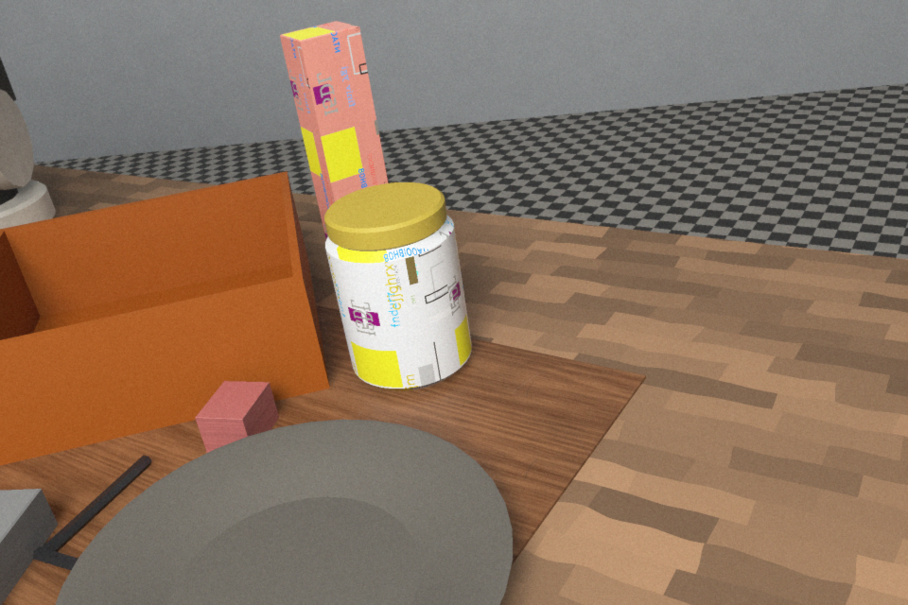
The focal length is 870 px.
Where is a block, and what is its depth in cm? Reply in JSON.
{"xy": [236, 413], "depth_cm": 50.9}
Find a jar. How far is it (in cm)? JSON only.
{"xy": [398, 285], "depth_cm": 51.2}
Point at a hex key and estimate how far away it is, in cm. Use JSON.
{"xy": [86, 517], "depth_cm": 48.0}
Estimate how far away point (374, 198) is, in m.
0.541
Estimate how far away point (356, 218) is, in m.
0.515
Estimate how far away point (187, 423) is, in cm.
55.7
